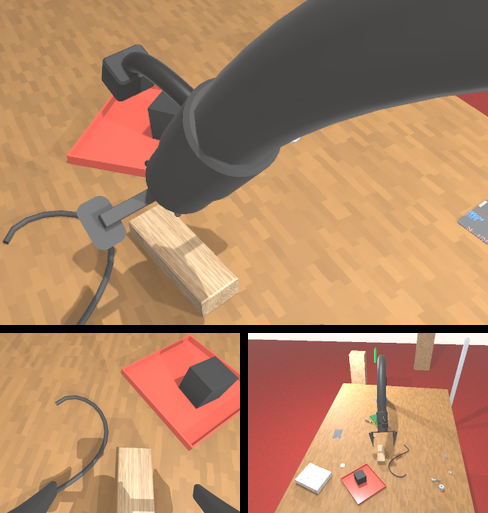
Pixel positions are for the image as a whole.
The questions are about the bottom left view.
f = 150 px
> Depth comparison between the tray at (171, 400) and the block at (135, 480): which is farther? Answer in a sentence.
I'd go with the tray.
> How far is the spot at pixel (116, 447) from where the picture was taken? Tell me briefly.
22.7 cm, roughly.
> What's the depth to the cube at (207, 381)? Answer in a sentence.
I'd estimate 21.5 cm.
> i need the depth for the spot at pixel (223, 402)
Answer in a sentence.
I'd estimate 25.9 cm.
